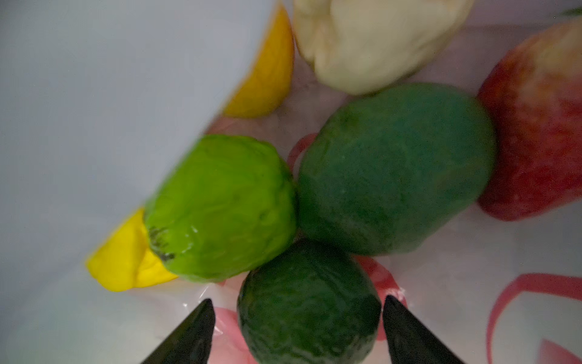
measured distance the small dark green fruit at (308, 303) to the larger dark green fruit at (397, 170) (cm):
5.8
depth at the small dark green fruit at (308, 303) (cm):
8.2
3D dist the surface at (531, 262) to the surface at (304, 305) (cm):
12.0
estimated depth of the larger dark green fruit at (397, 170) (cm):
7.0
